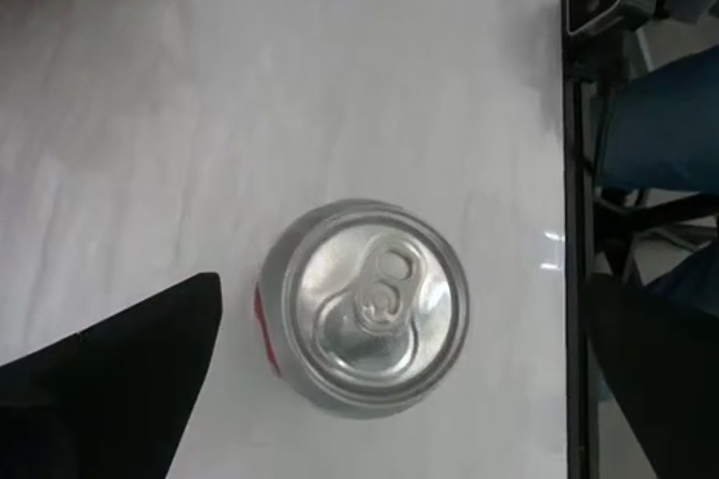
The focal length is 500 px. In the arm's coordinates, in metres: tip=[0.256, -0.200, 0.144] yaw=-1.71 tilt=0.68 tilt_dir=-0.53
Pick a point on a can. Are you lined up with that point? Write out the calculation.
Can: at (364, 311)
Going straight down, the gripper lands at: (366, 301)
Gap right in the image: about -0.001 m
Gap up in the image: about -0.002 m
Image right, in the arm's axes = (cos(yaw), sin(yaw)) = (cos(-1.71), sin(-1.71)) = (-0.139, -0.990)
Image up, in the arm's axes = (-sin(yaw), cos(yaw)) = (0.990, -0.139)
Move = gap right * image right + gap up * image up = -0.001 * (-0.139, -0.990) + (-0.002) * (0.990, -0.139) = (-0.002, 0.001) m
Goal = tip + move = (0.256, -0.200) + (-0.002, 0.001) = (0.254, -0.199) m
Distance to move = sqrt((-0.002)^2 + 0.001^2) = 0.002 m
Lined up (within 0.02 m)? 0.002 < 0.02, so yes
